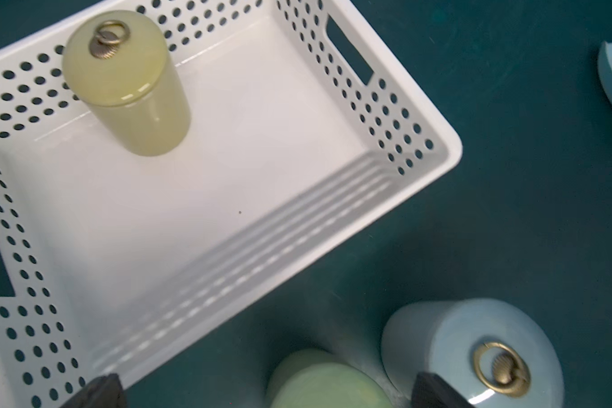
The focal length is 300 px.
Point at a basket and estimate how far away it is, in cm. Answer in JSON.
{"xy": [105, 250], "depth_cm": 27.2}
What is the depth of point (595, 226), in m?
0.283
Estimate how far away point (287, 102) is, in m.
0.309
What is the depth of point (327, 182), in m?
0.290
